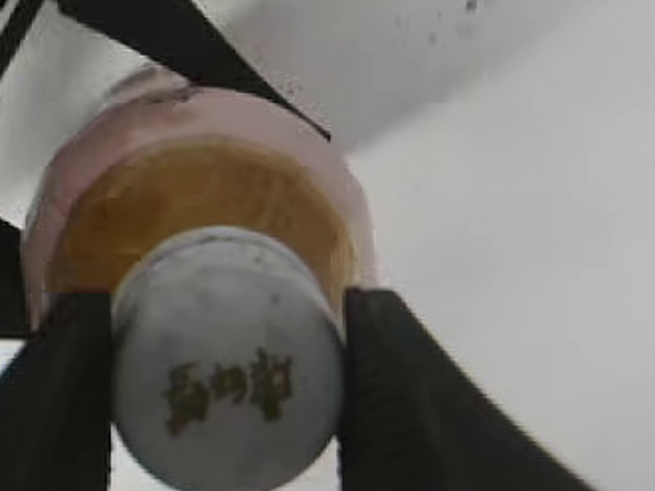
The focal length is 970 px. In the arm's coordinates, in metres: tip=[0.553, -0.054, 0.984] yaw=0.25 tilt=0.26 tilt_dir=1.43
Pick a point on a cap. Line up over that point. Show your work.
Cap: pixel (226, 387)
Where the gripper would land: (231, 364)
Offset right in the image ~ -0.002 m
Offset up in the image ~ 0.001 m
Image right, in the arm's axes = (cos(yaw), sin(yaw)) = (cos(0.25), sin(0.25)) = (0.969, 0.247)
Image up, in the arm's axes = (-sin(yaw), cos(yaw)) = (-0.247, 0.969)
Move = offset right * image right + offset up * image up = -0.002 * (0.969, 0.247) + 0.001 * (-0.247, 0.969) = (-0.002, 0.000) m
Goal = tip + move = (0.553, -0.054) + (-0.002, 0.000) = (0.551, -0.054) m
Length of the move = sqrt((-0.002)**2 + 0.000**2) = 0.002 m
Already lined up (within 0.02 m)? 0.002 < 0.02, so yes
